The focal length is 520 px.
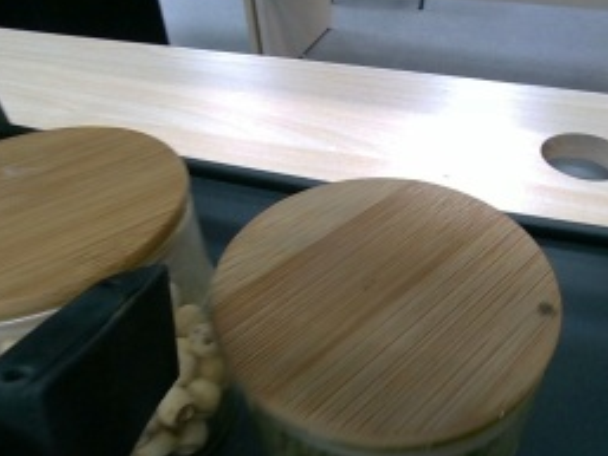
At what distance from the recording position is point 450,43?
2.198 metres

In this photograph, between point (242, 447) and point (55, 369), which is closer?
point (55, 369)

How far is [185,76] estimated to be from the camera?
500mm

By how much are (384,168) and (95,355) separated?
310 mm

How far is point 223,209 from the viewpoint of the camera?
325 mm

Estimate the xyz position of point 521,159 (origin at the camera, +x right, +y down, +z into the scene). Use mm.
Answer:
(157, -50, 359)

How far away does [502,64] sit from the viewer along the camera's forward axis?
6.635 ft

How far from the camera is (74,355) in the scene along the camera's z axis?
6.7 centimetres

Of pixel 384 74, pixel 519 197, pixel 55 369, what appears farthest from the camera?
pixel 384 74

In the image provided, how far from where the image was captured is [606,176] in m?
0.350

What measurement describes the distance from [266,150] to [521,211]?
188 mm

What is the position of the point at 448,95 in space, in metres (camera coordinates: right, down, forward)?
(0.126, -0.115, 0.441)

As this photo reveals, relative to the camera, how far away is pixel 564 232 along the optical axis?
0.285 meters

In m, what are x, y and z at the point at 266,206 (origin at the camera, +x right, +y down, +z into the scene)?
(-0.022, -0.013, 0.323)

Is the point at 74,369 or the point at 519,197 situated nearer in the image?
the point at 74,369

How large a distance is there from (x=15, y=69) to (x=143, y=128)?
0.201m

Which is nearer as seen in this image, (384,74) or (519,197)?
(519,197)

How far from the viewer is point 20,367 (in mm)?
64

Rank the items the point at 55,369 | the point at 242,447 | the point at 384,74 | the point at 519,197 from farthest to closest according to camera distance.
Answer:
the point at 384,74
the point at 519,197
the point at 242,447
the point at 55,369

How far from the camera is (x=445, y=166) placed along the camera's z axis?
0.360 m

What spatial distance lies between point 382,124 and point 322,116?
0.049 meters

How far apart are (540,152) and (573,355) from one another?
18.6 cm

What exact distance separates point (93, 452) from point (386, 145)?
13.46 inches
